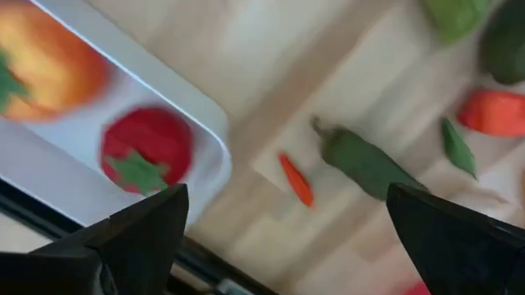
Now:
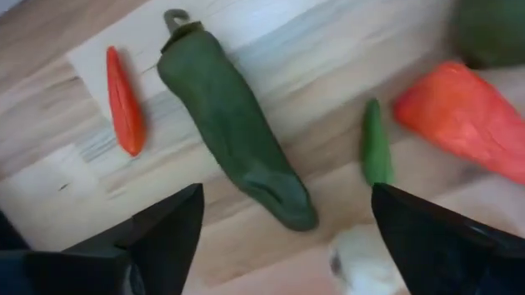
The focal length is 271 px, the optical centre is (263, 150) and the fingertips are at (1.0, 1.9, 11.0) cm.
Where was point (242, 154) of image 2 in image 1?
[380, 176]
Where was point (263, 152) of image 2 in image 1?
[389, 171]
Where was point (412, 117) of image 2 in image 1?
[477, 126]
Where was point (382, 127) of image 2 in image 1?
[457, 133]
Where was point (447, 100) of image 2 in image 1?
[495, 113]
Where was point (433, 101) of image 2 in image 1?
[488, 115]
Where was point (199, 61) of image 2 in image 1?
[351, 148]
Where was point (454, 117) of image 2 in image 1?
[503, 120]
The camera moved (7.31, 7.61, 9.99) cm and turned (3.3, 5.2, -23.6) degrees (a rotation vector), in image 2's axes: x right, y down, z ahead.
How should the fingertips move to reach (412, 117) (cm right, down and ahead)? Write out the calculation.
Match in image 1: (477, 126)
Lens distortion: small
With the camera's turn undone = (477, 126) rotated by (-3.3, -5.2, 23.6) degrees = (431, 220)
Disparity in y = 220 - 117 = 103 px
Pixels from centre = 220 - 150 = 70 px
Depth = (focal length * move down - pixels from centre * move ahead) / disparity = (271 * 7.61 - 70 * 9.99) / 103 = (2062.31 - 699.3) / 103 = 1363.01 / 103 = 13.2 cm
Right of the camera = (x - centre x) * depth / focal length = (412 - 263) * 13.2 / 271 = 7.3 cm
Down from the camera = (y - centre y) * depth / focal length = (117 - 150) * 13.2 / 271 = -1.6 cm
From the fingertips = (right, down, depth) - fingertips = (7.3, -1.6, 13.2) - (1.0, 1.9, 11.0) = (6.3, -3.5, 2.2) cm
Is that point where the fingertips would close? no
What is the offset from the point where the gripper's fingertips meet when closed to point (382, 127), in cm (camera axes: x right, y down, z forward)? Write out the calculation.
Match in image 1: (457, 133)
Lens distortion: small
With the camera's turn undone = (457, 133) rotated by (-3.3, -5.2, 23.6) degrees = (412, 219)
Disparity in y = 219 - 127 = 92 px
Pixels from centre = 219 - 150 = 69 px
Depth = (focal length * move down - pixels from centre * move ahead) / disparity = (271 * 7.61 - 69 * 9.99) / 92 = (2062.31 - 689.31) / 92 = 1373 / 92 = 14.9 cm
Right of the camera = (x - centre x) * depth / focal length = (382 - 263) * 14.9 / 271 = 6.5 cm
Down from the camera = (y - centre y) * depth / focal length = (127 - 150) * 14.9 / 271 = -1.3 cm
From the fingertips = (right, down, depth) - fingertips = (6.5, -1.3, 14.9) - (1.0, 1.9, 11.0) = (5.5, -3.2, 3.9) cm
Is that point where the fingertips would close? no
